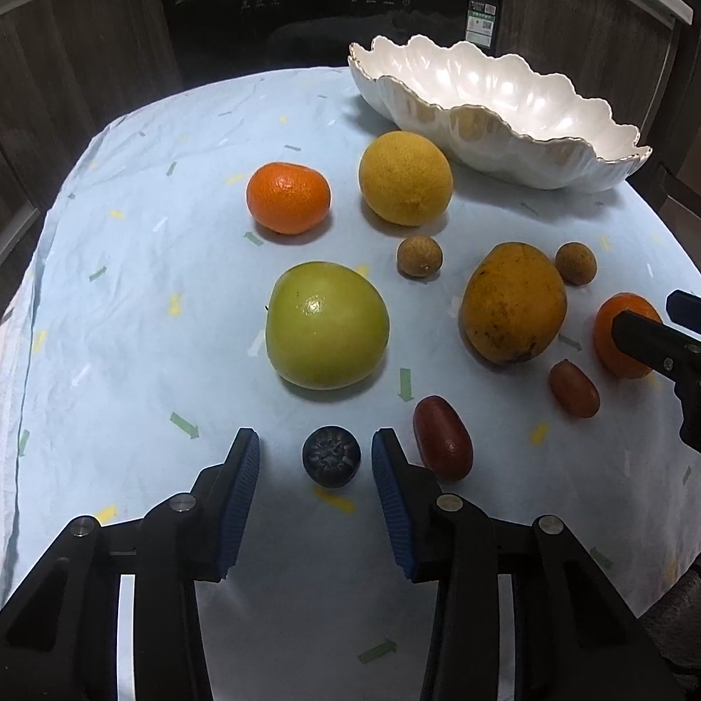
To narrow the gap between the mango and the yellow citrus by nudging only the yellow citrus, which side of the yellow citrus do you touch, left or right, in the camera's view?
left

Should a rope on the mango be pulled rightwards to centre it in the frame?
no

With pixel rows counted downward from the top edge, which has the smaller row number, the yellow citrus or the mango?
the yellow citrus

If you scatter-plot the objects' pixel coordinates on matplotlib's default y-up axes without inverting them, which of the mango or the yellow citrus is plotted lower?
the yellow citrus

